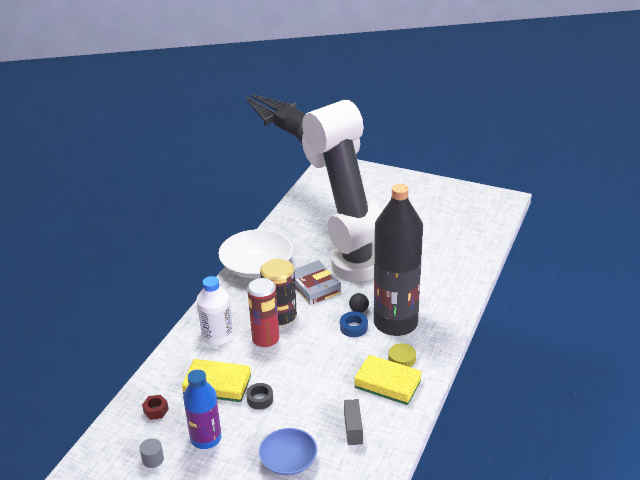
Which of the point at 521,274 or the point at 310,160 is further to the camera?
the point at 521,274

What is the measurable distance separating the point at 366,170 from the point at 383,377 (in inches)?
29.70

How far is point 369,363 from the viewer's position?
1590 mm

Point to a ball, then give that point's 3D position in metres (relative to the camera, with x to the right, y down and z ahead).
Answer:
(359, 302), at (0.078, 0.123, 1.720)

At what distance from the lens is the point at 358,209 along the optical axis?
5.785 ft

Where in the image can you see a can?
(283, 287)

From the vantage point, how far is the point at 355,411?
4.866 ft

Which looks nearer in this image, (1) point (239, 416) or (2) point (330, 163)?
(1) point (239, 416)

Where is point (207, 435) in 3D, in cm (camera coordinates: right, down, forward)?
(-18.8, 32.6, 145.4)

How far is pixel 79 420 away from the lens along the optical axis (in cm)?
248.5

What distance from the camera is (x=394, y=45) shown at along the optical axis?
454.6cm

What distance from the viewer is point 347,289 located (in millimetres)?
1807

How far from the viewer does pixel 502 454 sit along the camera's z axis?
2.345m

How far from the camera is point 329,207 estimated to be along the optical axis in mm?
2056

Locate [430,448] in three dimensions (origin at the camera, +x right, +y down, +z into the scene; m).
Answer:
(0.300, 0.566, 2.368)

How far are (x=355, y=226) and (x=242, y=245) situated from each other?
0.288 m

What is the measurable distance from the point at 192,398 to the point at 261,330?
263 mm

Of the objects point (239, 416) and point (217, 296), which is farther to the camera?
point (217, 296)

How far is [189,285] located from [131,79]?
1.701 m
